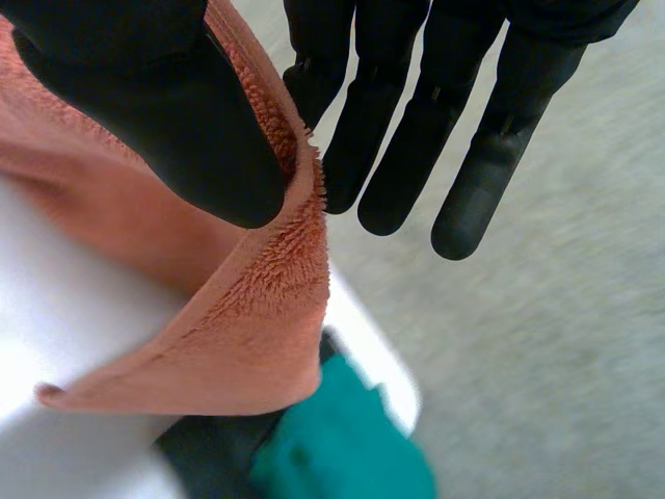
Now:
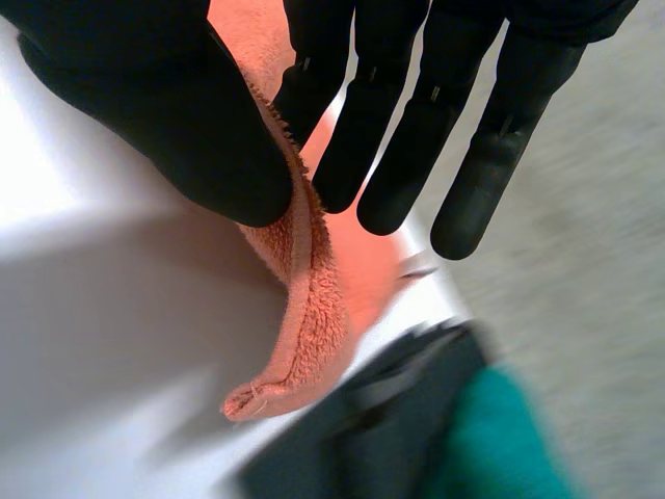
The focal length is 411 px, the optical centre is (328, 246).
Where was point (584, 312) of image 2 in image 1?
[442, 296]
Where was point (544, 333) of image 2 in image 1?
[419, 315]
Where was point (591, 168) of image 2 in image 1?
[427, 192]
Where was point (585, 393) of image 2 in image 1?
[453, 354]
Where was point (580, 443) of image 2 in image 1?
[456, 390]
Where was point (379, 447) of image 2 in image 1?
[235, 416]
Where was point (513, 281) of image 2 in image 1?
[391, 279]
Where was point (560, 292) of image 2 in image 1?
[424, 284]
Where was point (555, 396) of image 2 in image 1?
[434, 360]
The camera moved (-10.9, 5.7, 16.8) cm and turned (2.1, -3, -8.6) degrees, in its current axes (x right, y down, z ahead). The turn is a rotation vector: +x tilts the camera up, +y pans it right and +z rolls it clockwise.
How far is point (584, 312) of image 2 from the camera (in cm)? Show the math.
Same point in image 1: (442, 296)
Lens distortion: small
Without the rotation = (442, 296) rotated by (-2.1, 3, 8.6) degrees = (456, 331)
Shift in x = 456 − 584 = -128 px
Pixels from centre = 456 − 328 = 128 px
Depth = (focal length × move right − pixels from centre × move ahead) / shift = (411 × (-10.9) − 128 × 16.8) / (-128) = (-4479.9 − 2150.4) / (-128) = -6630.3 / (-128) = 51.8 cm
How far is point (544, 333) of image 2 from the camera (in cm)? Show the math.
Same point in image 1: (419, 315)
Lens distortion: small
Without the rotation = (419, 315) rotated by (-2.1, 3, 8.6) degrees = (430, 346)
Shift in x = 430 − 544 = -114 px
Pixels from centre = 430 − 328 = 102 px
Depth = (focal length × move right − pixels from centre × move ahead) / shift = (411 × (-10.9) − 102 × 16.8) / (-114) = (-4479.9 − 1713.6) / (-114) = -6193.5 / (-114) = 54.3 cm
